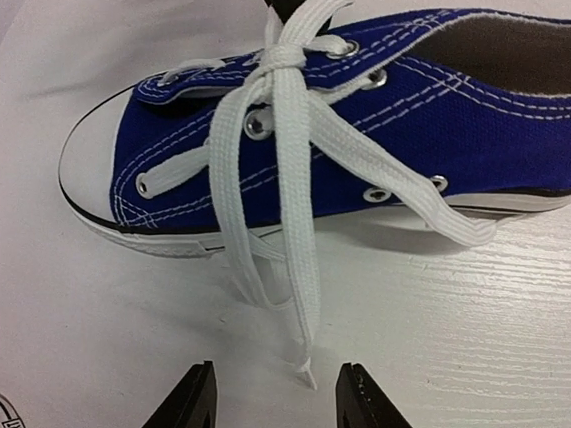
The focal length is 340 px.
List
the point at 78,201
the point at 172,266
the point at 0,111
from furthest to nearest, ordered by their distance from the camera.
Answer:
1. the point at 0,111
2. the point at 172,266
3. the point at 78,201

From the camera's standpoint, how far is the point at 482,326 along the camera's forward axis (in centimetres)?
11.5

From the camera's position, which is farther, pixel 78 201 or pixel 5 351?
pixel 5 351

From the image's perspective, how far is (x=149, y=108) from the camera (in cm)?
12.6

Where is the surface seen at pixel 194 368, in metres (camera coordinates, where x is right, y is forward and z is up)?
(-0.025, 0.087, -0.044)

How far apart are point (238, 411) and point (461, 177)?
130 mm

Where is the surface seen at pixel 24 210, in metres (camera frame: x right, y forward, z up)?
(-0.194, 0.203, 0.001)

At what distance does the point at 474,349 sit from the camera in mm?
114

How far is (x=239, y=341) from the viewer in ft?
0.46

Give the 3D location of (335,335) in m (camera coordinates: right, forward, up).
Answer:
(0.020, 0.131, -0.049)

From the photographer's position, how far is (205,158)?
10.2 centimetres

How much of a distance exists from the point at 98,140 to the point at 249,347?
0.11 metres

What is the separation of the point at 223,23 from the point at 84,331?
20.1 centimetres

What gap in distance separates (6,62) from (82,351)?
352 mm

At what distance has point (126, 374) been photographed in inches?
5.99

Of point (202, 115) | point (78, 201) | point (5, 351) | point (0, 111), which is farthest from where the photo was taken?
point (0, 111)

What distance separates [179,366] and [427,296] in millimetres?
115

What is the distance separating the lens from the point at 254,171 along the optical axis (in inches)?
4.00

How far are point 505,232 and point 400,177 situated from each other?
0.07m

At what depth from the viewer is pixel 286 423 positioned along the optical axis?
128mm

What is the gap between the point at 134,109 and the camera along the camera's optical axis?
0.424ft

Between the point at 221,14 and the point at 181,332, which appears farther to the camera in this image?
the point at 221,14

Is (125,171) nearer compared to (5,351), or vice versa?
(125,171)
